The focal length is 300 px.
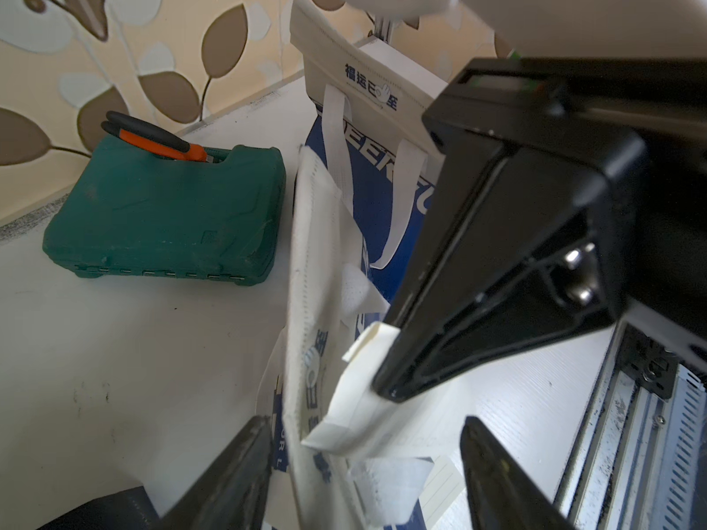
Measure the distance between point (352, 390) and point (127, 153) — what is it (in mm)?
457

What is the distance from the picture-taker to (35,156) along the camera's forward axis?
40.8 centimetres

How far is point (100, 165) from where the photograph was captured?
1.271ft

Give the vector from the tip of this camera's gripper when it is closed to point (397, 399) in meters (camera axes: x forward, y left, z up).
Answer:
(0.006, -0.011, 0.007)

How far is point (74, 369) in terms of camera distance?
33.1cm

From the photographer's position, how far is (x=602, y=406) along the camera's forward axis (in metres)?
0.365

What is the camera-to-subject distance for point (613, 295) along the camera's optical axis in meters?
0.086

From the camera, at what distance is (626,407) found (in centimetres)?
36.4

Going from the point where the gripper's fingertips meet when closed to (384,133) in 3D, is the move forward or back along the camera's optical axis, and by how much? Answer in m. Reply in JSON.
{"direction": "forward", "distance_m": 0.153}

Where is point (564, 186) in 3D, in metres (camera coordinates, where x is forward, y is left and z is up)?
(0.064, -0.048, 0.017)

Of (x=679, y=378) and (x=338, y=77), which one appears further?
(x=679, y=378)

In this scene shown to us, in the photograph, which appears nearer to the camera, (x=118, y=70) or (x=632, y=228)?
(x=632, y=228)

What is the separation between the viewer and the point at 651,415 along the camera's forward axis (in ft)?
1.185

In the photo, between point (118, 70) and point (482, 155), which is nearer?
point (482, 155)

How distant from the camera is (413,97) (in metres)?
0.198

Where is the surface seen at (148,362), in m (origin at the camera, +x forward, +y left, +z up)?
(0.340, 0.226, -0.102)

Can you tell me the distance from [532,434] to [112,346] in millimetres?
495

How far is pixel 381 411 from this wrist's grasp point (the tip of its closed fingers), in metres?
0.014

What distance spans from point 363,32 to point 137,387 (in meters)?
0.810

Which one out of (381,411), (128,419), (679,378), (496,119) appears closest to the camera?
(496,119)

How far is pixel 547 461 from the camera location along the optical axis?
330 mm

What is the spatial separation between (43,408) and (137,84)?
15.85 inches

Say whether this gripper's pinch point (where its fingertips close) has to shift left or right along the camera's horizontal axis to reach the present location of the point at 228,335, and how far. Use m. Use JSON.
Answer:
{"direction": "left", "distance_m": 0.152}

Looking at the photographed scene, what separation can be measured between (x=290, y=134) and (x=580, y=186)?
0.535m

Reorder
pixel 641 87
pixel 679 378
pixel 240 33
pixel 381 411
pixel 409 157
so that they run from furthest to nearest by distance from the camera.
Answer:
pixel 240 33, pixel 679 378, pixel 409 157, pixel 381 411, pixel 641 87

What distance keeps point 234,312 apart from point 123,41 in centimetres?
36.7

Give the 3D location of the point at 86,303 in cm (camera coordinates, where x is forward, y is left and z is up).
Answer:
(36.4, 31.4, -4.3)
